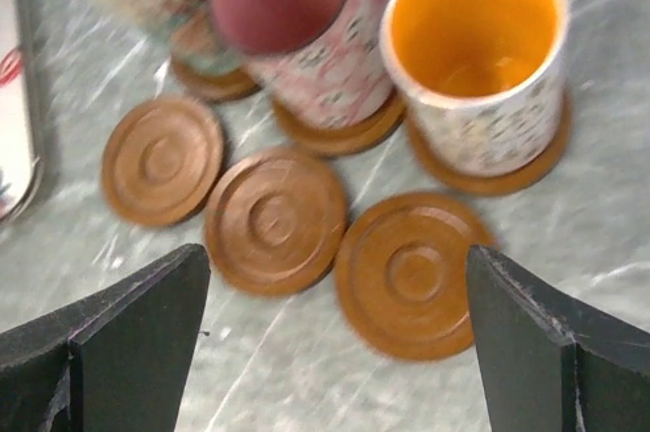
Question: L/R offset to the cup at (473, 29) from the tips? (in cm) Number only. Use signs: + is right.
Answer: 7.3

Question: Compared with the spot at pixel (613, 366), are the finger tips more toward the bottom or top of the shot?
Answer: top

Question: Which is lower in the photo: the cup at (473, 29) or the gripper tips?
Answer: the gripper tips

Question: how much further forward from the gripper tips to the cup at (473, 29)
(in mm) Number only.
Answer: 205

